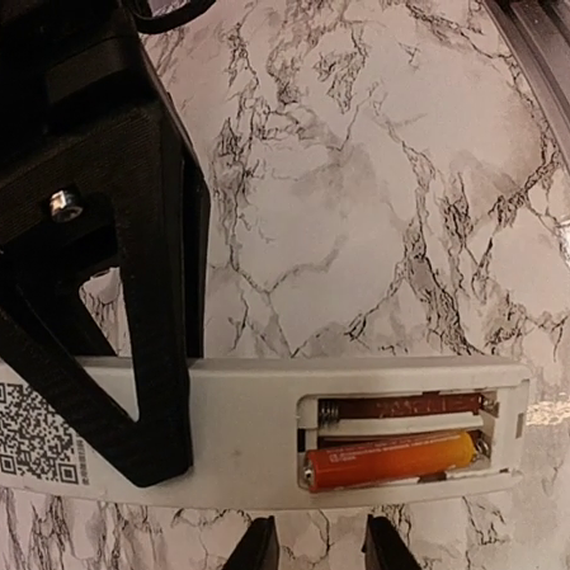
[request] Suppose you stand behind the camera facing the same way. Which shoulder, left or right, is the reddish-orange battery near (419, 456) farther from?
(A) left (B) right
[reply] A
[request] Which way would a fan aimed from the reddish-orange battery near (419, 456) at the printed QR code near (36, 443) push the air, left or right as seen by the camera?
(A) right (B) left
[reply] B
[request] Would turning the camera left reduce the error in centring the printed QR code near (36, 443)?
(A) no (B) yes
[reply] B
